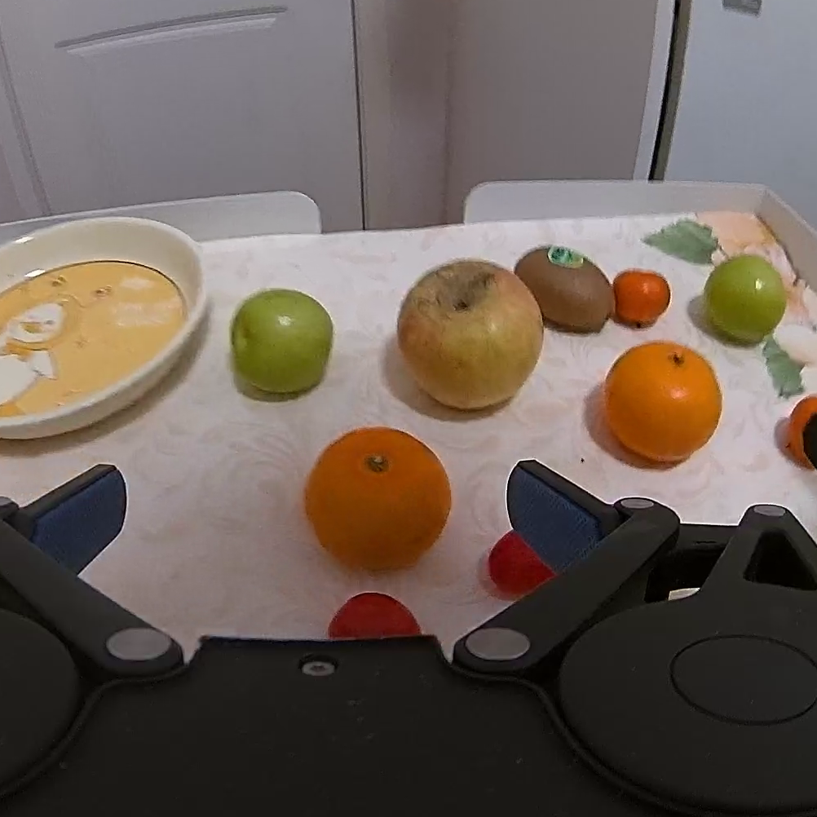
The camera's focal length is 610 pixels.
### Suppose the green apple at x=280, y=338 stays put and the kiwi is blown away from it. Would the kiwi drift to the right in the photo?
yes

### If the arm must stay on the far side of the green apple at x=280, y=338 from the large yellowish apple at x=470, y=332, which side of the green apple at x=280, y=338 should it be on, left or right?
left

